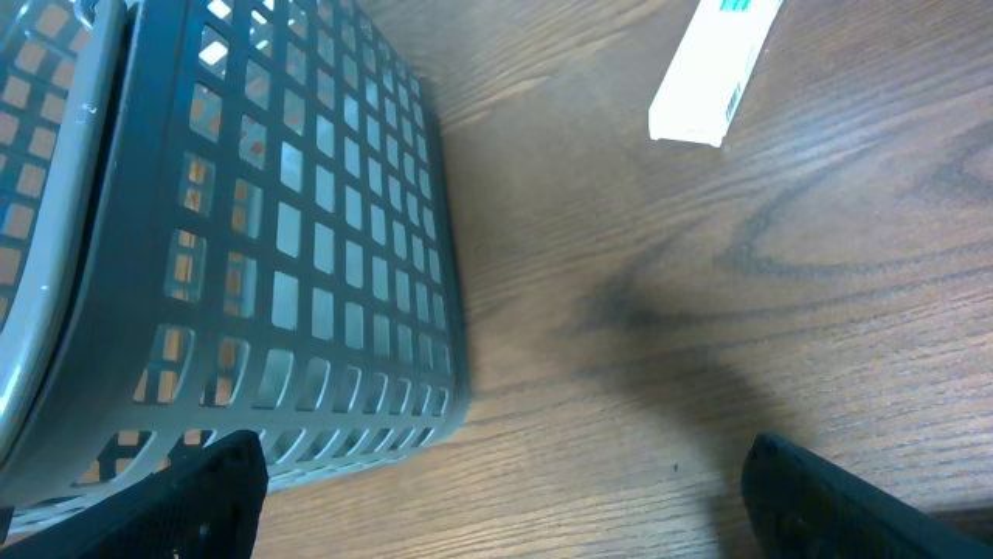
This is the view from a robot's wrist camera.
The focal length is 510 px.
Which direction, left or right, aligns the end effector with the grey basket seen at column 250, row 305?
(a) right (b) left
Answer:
b
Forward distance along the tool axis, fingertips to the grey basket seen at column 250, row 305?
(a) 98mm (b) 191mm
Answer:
a
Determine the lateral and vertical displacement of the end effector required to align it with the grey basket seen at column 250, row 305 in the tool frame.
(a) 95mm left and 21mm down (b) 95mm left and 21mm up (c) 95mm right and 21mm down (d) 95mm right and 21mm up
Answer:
a
